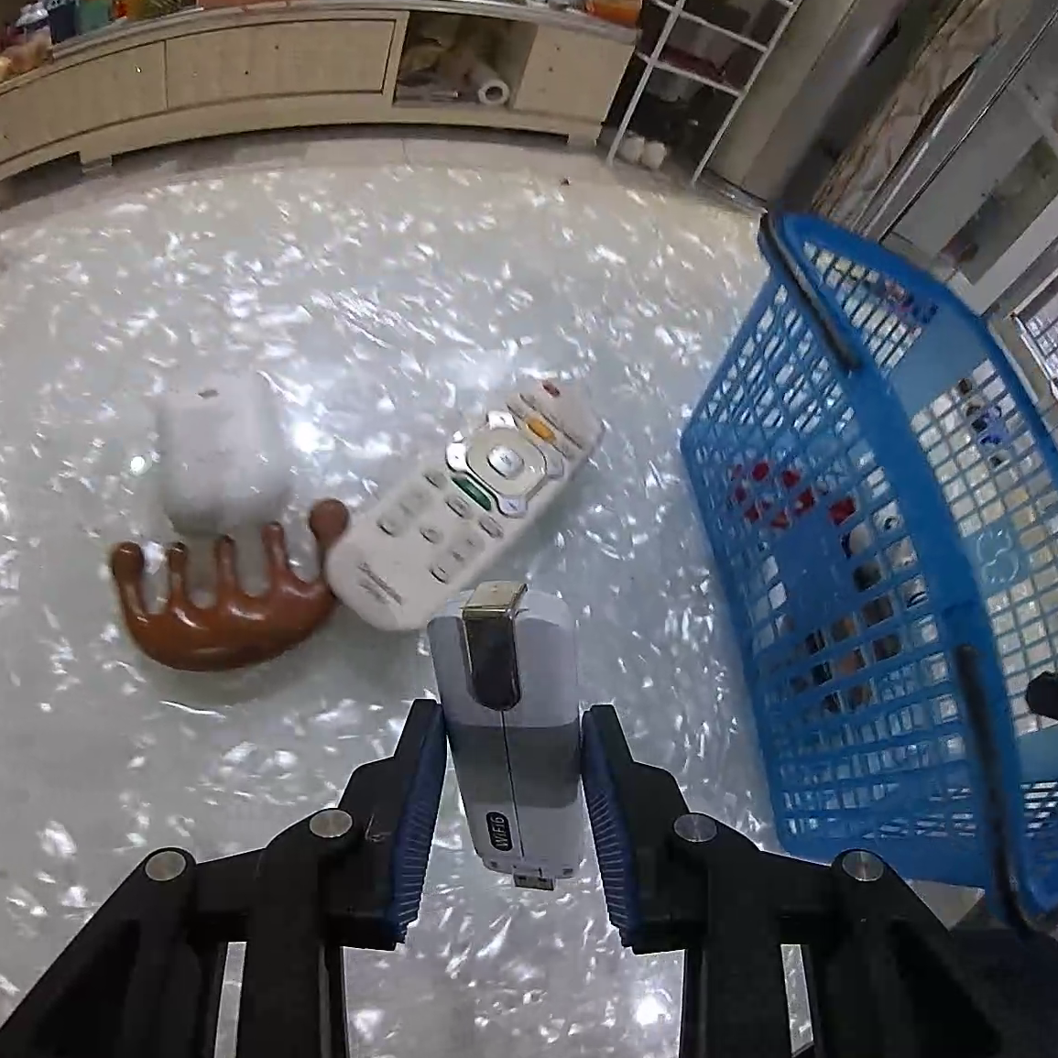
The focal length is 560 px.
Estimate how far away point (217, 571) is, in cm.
18.8
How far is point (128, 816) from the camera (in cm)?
15.6
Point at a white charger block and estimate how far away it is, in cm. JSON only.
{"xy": [220, 441], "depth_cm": 19.2}
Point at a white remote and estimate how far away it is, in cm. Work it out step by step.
Position in the image: (439, 528)
Edge pixels: (427, 456), (508, 546)
Span in the image = √((508 − 427)² + (546 − 456)²) = 121 px
True span ≈ 4.9 cm
Depth = focal length × true span ÷ span in the image = 560 × 4.9 ÷ 121 = 22.7 cm
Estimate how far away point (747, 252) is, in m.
0.411
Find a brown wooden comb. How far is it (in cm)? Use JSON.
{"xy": [235, 631], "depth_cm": 18.1}
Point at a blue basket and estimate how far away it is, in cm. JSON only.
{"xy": [901, 532], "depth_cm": 14.8}
